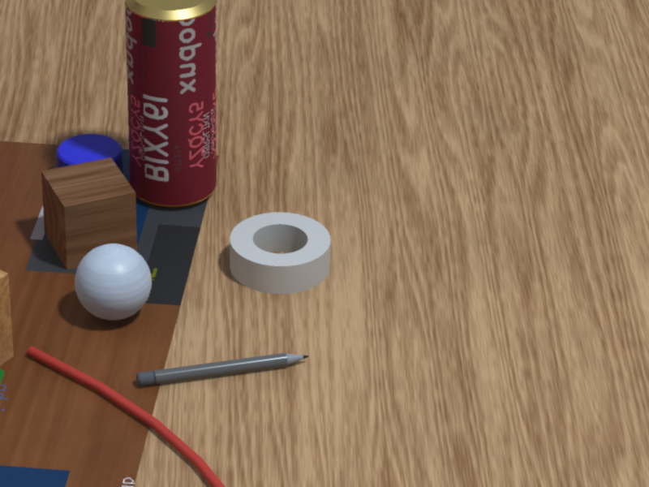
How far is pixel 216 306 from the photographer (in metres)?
1.239

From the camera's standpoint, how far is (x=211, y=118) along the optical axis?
51.38 inches

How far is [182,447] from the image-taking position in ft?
3.675

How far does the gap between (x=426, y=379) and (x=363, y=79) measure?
13.49 inches

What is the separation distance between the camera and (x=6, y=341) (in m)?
1.182

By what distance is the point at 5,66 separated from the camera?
1.476 metres

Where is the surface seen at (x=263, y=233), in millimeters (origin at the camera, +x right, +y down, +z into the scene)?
(-36, -6, 1278)

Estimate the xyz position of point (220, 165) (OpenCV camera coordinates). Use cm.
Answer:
(-6.6, -4.9, 137.2)

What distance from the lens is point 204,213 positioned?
4.340 feet

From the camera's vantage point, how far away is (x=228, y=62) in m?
1.489

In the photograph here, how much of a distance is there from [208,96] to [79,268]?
14.8cm

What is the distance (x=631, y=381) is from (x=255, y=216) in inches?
9.76

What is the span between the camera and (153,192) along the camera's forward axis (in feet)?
4.322

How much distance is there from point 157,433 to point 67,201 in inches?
6.91

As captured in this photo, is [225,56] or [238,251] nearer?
[238,251]

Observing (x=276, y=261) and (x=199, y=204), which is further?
(x=199, y=204)
